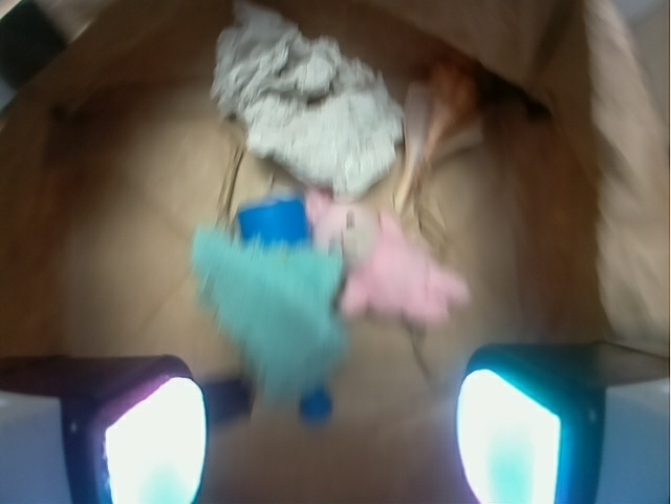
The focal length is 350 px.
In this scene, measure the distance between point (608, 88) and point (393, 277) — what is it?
0.11 metres

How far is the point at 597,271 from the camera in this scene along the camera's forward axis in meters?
0.10

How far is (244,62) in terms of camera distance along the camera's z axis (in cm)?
16.2

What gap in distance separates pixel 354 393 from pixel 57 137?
0.21 meters

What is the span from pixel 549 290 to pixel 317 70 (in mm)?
162

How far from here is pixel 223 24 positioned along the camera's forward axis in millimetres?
162

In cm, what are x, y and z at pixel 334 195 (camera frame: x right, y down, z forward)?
(0.8, -3.0, 17.0)

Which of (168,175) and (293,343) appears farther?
(168,175)

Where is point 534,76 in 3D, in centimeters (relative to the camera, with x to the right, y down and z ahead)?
(8.1, -6.8, 12.3)

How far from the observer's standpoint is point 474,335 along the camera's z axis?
0.19 meters

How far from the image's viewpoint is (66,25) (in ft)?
0.33

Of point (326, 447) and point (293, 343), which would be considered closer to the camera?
point (293, 343)

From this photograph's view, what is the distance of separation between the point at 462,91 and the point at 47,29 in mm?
168

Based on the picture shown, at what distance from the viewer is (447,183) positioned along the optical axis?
0.617 ft

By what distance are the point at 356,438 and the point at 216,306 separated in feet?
0.34

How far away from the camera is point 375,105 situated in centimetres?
17.6

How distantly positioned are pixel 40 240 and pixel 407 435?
0.720ft

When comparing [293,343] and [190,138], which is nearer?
[293,343]

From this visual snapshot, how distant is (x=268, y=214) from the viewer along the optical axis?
0.15 meters

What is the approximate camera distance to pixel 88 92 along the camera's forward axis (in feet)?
0.56

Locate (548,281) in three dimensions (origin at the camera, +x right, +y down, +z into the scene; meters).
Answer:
(0.121, 0.013, 0.175)
